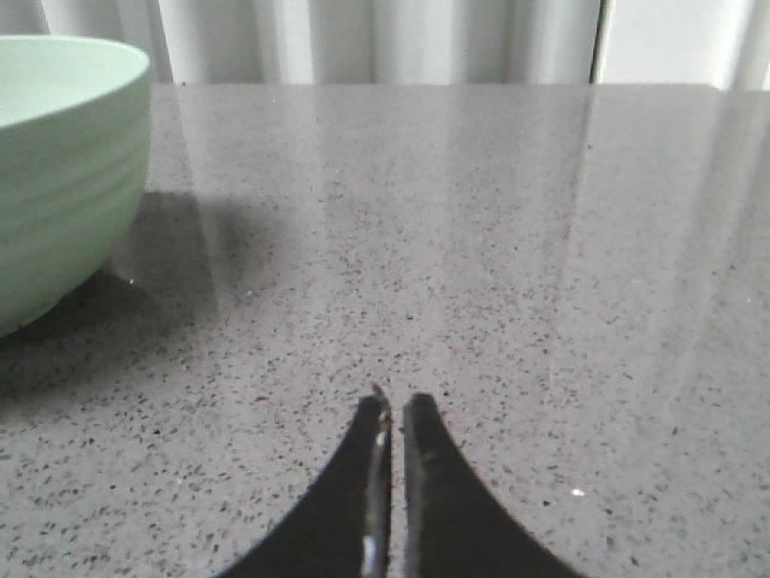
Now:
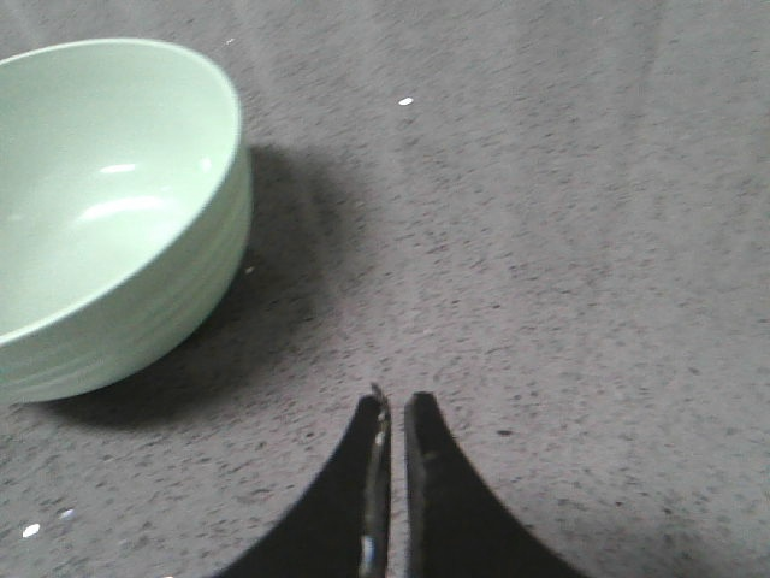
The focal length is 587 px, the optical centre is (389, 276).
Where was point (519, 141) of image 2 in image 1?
[443, 200]
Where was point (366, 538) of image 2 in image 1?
on the gripper
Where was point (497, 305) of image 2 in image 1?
[410, 317]
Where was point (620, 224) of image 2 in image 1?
[543, 260]
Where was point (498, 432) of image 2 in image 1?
hidden
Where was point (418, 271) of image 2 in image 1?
[325, 288]
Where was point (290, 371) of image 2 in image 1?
[152, 369]
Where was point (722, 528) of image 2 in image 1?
[679, 532]
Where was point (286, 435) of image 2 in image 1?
[128, 431]
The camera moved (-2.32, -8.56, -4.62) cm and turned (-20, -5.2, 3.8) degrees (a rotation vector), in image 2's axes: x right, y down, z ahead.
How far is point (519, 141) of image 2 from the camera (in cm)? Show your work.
In image 1: (443, 200)
Lens distortion: small
Corrected for the turn = (443, 200) rotated by (20, 5.2, -3.8) degrees = (494, -37)
Shift in y = -37 - 141 = -178 px
Pixels from centre = -37 - 276 = -313 px
Depth = (focal length * move down - pixels from centre * move ahead) / shift = (587 * (-8.56) - (-313) * (-4.62)) / (-178) = (-5024.72 - 1446.06) / (-178) = -6470.78 / (-178) = 36.4 cm
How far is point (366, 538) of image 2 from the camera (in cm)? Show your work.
In image 1: it moves with the camera, so can't triangulate
Estimated depth ~ 6.9 cm
